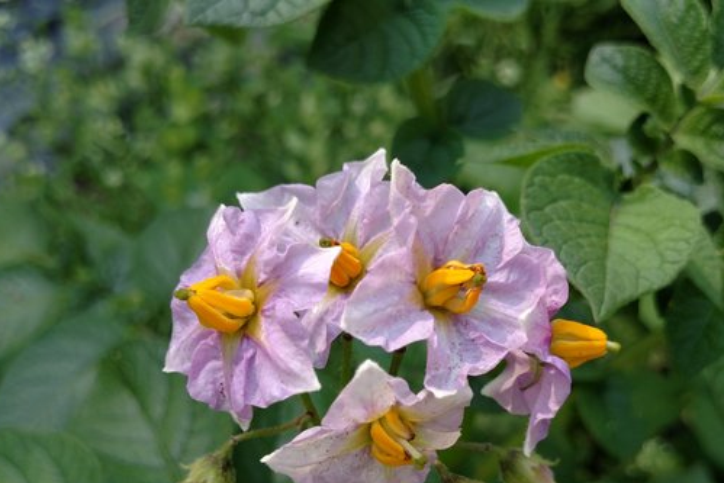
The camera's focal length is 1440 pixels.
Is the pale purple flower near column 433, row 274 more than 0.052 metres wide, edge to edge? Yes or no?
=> no
